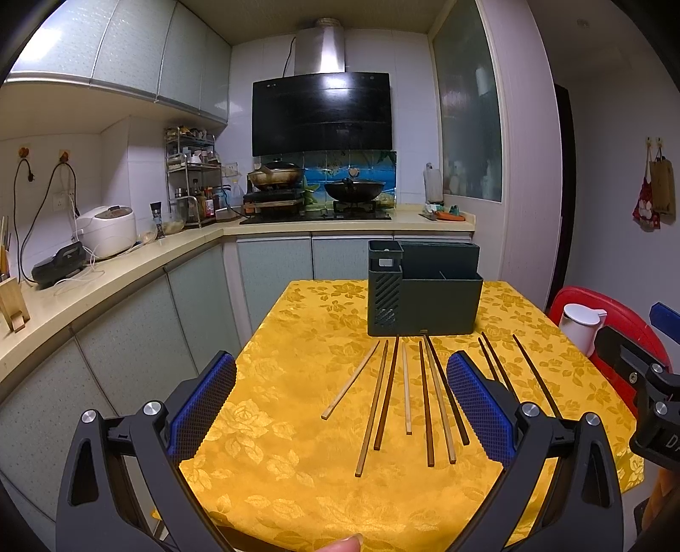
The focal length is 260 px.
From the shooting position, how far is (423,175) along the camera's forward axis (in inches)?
59.74

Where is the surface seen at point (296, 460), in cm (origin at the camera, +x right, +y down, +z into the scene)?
(-4.7, 19.4, 23.5)

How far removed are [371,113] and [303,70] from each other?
0.534 metres

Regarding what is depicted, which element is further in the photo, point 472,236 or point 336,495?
point 472,236

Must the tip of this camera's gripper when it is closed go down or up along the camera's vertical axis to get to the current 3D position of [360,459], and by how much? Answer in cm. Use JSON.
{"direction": "down", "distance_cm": 15.6}

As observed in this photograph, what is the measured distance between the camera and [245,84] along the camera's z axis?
1.323 metres

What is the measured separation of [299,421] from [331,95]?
5.216 feet

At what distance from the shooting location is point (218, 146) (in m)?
1.481

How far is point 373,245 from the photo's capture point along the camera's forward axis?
0.483m

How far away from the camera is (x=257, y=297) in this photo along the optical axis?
1.262m

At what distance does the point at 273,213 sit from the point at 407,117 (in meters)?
1.042

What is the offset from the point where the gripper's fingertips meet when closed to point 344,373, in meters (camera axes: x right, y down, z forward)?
(0.008, 0.103, 0.248)

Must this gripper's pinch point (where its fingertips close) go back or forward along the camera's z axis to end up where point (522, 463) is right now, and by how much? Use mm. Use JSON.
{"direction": "back", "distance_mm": 87}

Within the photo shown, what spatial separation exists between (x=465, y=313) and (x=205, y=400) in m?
0.454

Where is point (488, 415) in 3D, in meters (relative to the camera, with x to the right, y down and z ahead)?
(0.051, 0.045, 0.070)

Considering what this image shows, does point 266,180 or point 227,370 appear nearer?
point 227,370

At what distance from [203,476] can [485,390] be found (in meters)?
0.289

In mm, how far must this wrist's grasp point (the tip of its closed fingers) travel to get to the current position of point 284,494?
193

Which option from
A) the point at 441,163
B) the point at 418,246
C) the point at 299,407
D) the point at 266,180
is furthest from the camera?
the point at 441,163

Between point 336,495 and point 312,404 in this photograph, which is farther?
point 312,404

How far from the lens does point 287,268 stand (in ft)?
3.924

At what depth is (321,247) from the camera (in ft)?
3.788

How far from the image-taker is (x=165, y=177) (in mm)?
1113

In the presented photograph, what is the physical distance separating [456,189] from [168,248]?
1.420 meters

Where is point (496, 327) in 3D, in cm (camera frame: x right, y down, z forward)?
(32.6, 9.3, 46.8)

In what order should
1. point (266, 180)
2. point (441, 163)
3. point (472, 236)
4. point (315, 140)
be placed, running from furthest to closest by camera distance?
point (441, 163) > point (315, 140) > point (266, 180) > point (472, 236)

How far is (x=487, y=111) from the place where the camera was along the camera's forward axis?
2.557 ft
